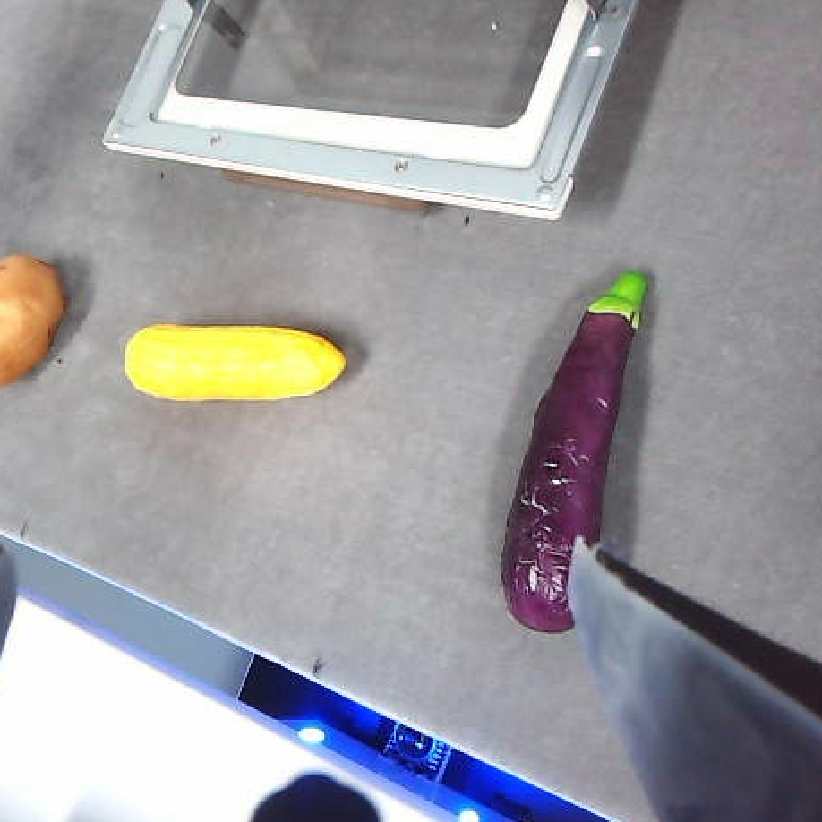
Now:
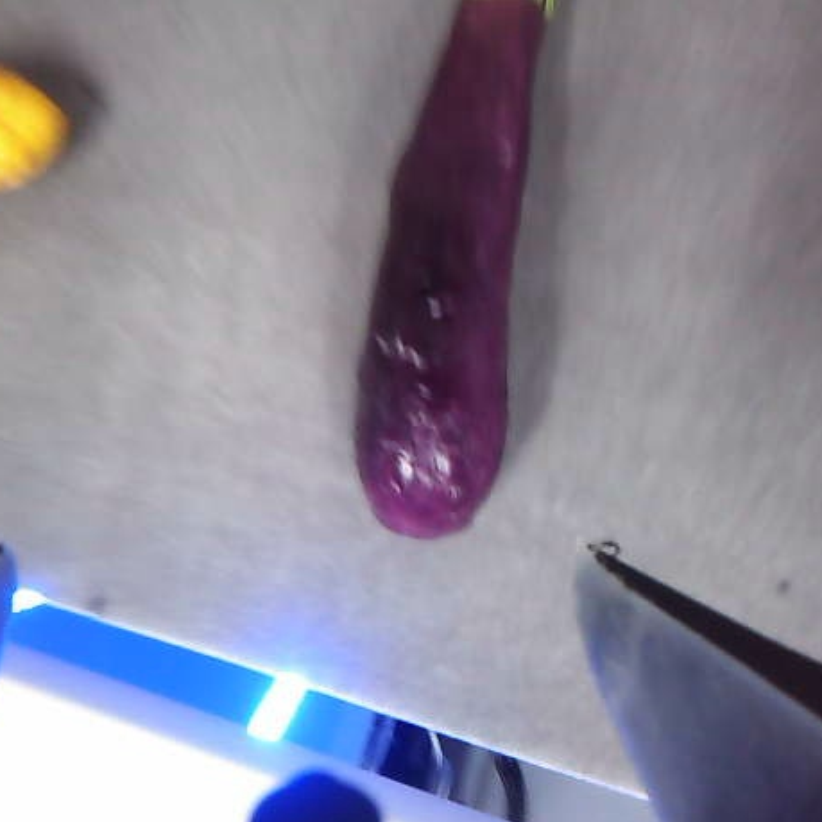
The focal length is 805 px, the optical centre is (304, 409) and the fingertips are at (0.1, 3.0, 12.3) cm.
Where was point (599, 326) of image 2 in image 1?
[663, 515]
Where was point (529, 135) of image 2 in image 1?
[619, 394]
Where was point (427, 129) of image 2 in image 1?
[557, 384]
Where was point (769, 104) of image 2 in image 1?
[771, 392]
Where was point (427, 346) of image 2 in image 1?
[550, 501]
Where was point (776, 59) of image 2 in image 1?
[774, 368]
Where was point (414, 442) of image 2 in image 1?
[540, 561]
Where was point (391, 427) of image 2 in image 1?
[525, 549]
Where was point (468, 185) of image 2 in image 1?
[580, 415]
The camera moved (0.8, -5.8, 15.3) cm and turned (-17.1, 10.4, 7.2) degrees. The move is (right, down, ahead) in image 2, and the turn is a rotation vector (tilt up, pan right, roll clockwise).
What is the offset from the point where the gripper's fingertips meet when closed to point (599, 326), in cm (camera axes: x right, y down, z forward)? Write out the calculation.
Same point in image 1: (663, 515)
Lens distortion: small
Corrected for the turn = (663, 515) rotated by (17.1, -10.4, -7.2) degrees = (497, 239)
Disparity in x = 497 − 599 = -102 px
Pixels from centre = 497 − 304 = 193 px
Depth = (focal length × move right − pixels from centre × move ahead) ÷ disparity = (805 × 0.8 − 193 × 15.3) ÷ (-102) = (644 − 2952.9) ÷ (-102) = -2308.9 ÷ (-102) = 22.6 cm
Right of the camera = (x − centre x) × depth ÷ focal length = (599 − 304) × 22.6 ÷ 805 = 8.3 cm
Down from the camera = (y − centre y) × depth ÷ focal length = (326 − 409) × 22.6 ÷ 805 = -2.3 cm
Offset = (right, down, depth) − fingertips = (8.3, -2.3, 22.6) − (0.1, 3.0, 12.3) = (8.2, -5.3, 10.3) cm
Between the fingers? no
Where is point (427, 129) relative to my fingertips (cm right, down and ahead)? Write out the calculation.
Same point in image 1: (557, 384)
Lens distortion: small, but the point shifts too little to triangulate reliably
Depth by eye ≈ 20.4 cm
Right of the camera = (x − centre x) × depth ÷ focal length = (427 − 304) × 20.4 ÷ 805 = 3.1 cm
Down from the camera = (y − centre y) × depth ÷ focal length = (129 − 409) × 20.4 ÷ 805 = -7.1 cm
Offset = (right, down, depth) − fingertips = (3.1, -7.1, 20.4) − (0.1, 3.0, 12.3) = (3.0, -10.1, 8.1) cm
Between the fingers? no
